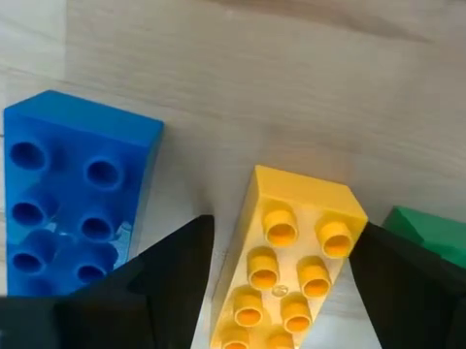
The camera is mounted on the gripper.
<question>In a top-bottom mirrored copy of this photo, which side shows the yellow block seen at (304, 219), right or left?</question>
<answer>Right.</answer>
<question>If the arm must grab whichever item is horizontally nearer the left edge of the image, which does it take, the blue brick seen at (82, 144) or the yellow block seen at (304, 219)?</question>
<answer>The blue brick.</answer>
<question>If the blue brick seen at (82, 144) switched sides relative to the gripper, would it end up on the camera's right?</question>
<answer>Yes.</answer>
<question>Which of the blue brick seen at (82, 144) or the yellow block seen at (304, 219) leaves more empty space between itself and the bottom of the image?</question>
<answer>The blue brick.</answer>
